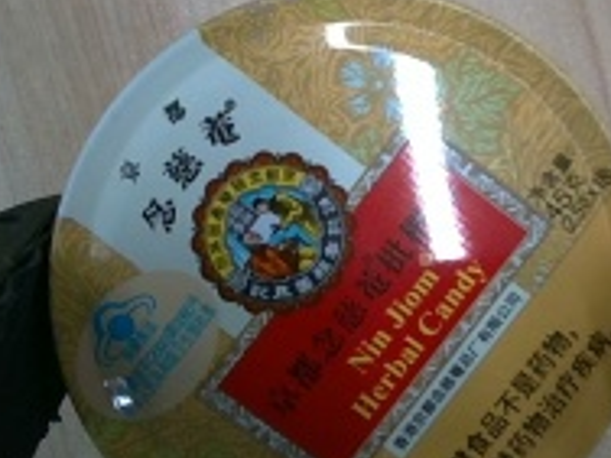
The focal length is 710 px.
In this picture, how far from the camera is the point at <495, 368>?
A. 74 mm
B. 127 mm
A. 74 mm
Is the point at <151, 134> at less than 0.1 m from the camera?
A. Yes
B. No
A. Yes
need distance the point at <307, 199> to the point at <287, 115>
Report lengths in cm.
0.9 cm
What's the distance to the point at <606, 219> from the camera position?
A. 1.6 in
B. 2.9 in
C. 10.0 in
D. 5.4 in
B. 2.9 in
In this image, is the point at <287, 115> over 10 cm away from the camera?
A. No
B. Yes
A. No
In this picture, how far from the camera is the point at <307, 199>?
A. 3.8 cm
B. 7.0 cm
B. 7.0 cm
